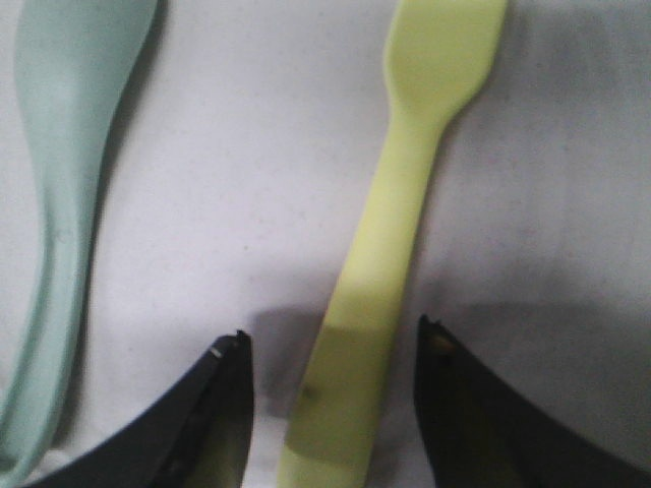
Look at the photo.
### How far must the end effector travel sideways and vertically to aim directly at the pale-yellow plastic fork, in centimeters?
2.4 right, 7.0 up

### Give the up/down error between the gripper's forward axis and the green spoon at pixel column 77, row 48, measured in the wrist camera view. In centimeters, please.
7.0 up

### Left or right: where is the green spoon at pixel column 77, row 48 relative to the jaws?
left

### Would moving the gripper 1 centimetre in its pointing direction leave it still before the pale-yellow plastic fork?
Yes.

